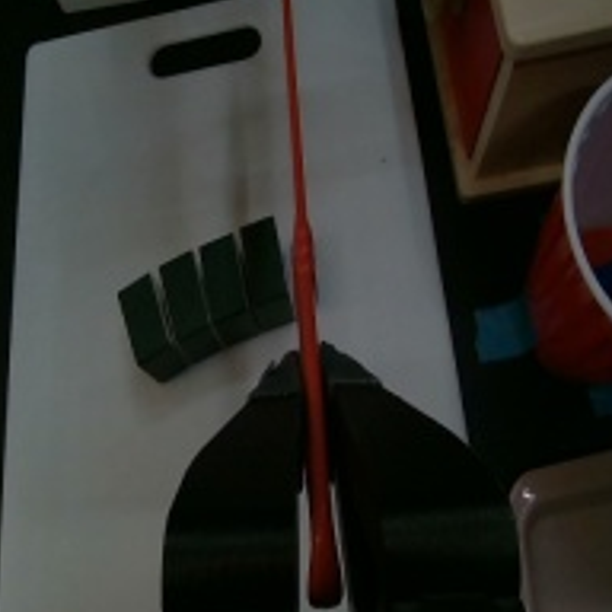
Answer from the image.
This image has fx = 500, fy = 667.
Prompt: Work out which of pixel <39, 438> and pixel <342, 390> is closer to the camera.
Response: pixel <342, 390>

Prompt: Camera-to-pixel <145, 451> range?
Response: 0.286 m

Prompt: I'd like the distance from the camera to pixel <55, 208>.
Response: 0.336 m

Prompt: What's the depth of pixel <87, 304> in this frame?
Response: 0.315 m

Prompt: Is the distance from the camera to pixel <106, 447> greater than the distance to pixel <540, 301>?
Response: yes

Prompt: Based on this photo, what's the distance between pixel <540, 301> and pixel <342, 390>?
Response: 0.177 m

